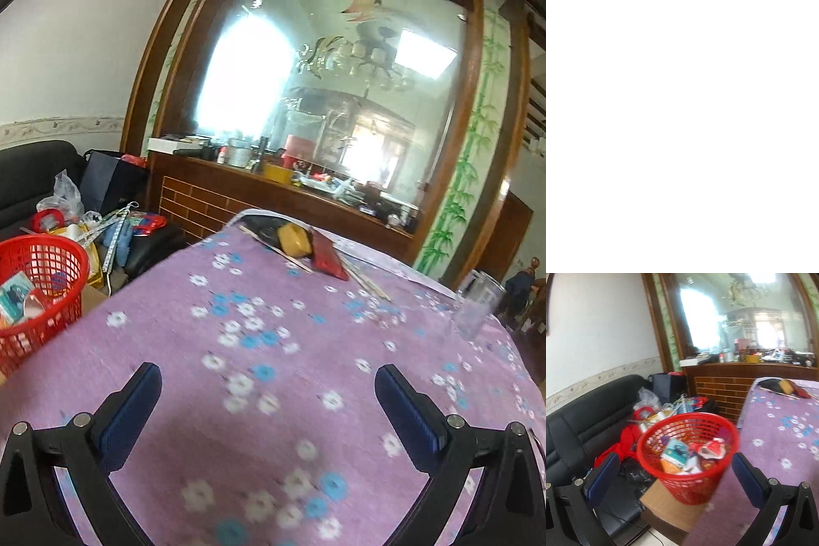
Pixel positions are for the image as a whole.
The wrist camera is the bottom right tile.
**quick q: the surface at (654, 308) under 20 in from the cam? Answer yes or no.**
No.

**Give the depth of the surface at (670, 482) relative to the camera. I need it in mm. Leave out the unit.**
199

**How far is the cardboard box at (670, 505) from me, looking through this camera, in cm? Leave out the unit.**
27.4

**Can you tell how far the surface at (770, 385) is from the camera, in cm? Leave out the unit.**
47.8

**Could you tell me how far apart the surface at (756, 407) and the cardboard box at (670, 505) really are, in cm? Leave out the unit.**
38.8

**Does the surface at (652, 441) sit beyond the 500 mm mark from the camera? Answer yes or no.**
No.

